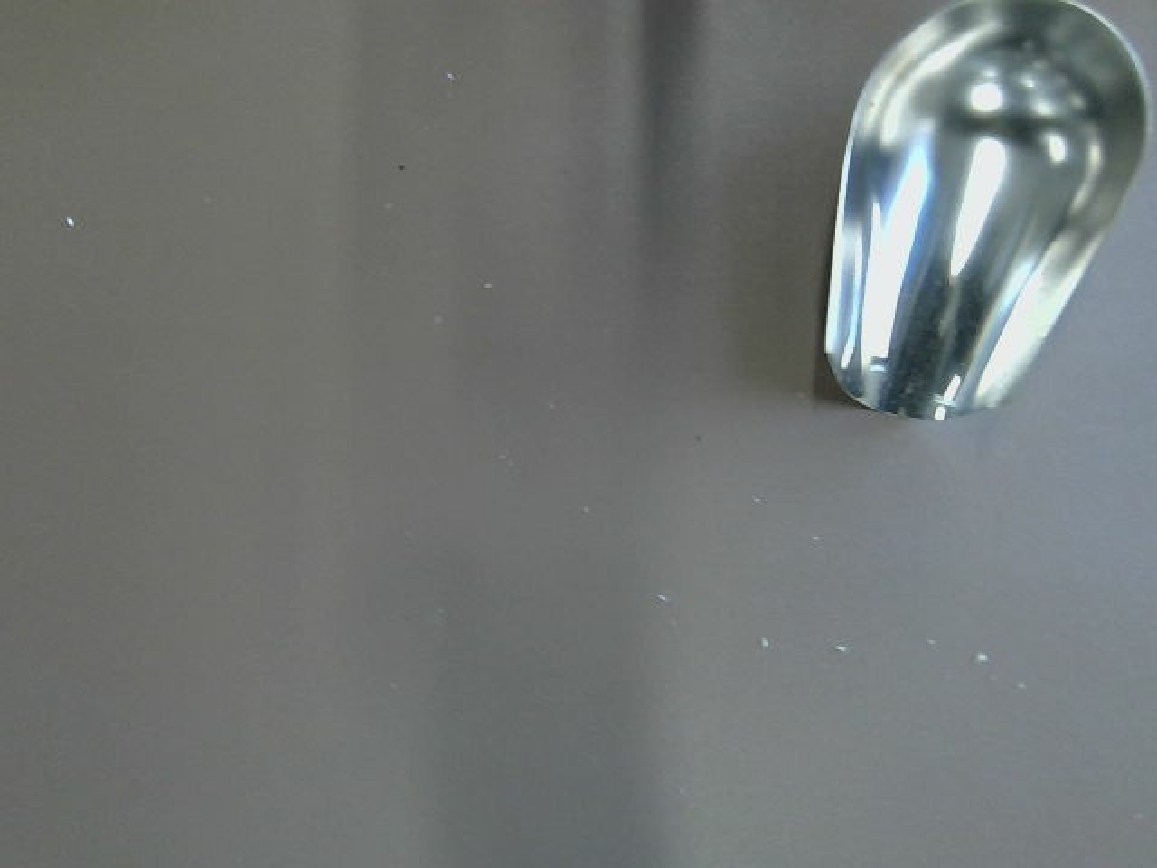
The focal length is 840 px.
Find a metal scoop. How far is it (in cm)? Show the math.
Position in the image: (998, 136)
Edge pixels: (849, 143), (1086, 262)
Size in the image = √((1086 − 849)² + (262 − 143)²) = 265 px
True size ≈ 9.3 cm
Depth = focal length × true size ÷ size in the image = 840 × 9.3 ÷ 265 = 29.5 cm
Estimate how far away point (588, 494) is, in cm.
33.7
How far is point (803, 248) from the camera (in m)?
0.33
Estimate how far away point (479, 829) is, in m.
0.34
